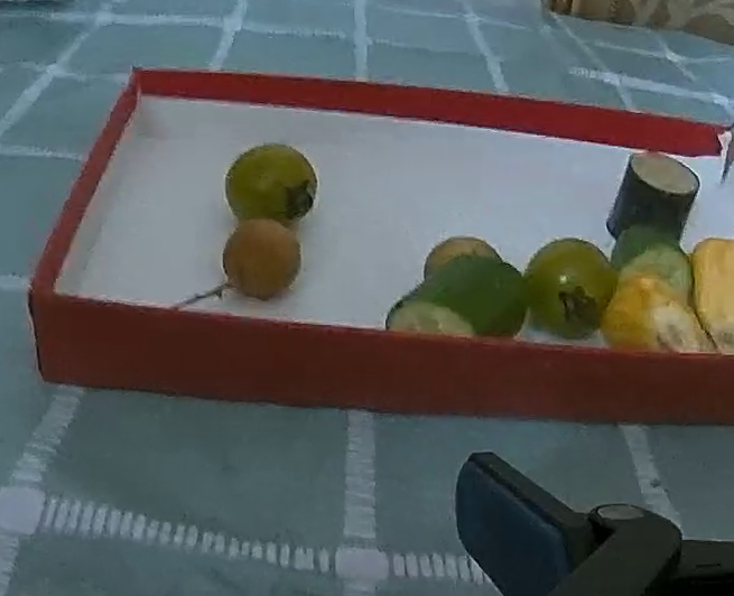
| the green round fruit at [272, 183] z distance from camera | 30.7 centimetres |
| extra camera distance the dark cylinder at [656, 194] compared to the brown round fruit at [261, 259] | 6.0 centimetres |
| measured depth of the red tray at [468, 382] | 24.6 centimetres |
